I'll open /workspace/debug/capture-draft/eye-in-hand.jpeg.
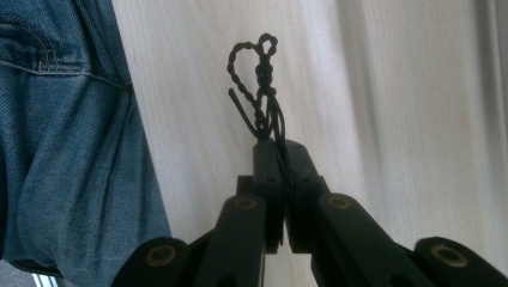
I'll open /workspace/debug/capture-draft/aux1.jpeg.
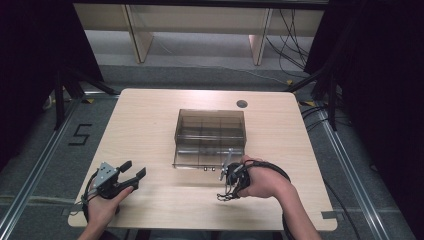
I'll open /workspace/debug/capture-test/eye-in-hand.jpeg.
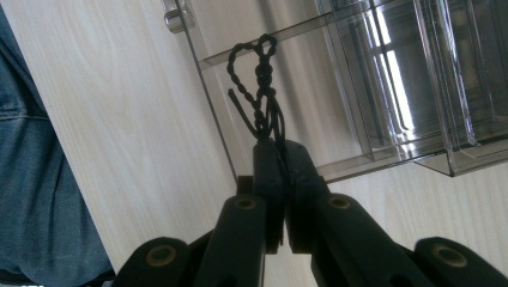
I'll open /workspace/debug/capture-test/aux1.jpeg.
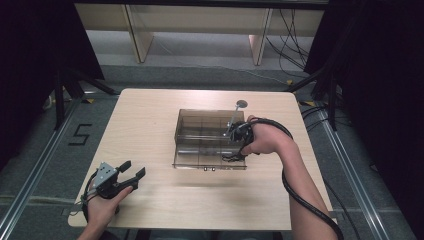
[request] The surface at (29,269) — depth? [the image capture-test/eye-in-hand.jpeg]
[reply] 27.4 centimeters or so.
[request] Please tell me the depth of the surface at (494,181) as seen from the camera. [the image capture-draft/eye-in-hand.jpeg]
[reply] Looks like 15.2 centimeters.
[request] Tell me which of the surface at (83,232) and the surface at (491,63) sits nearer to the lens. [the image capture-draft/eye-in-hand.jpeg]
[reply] It looks like the surface at (491,63) is nearer.
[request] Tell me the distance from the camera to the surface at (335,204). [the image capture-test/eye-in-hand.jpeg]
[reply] About 7.3 centimeters.
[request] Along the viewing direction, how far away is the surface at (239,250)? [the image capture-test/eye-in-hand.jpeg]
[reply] The camera is 5.6 centimeters from the surface at (239,250).
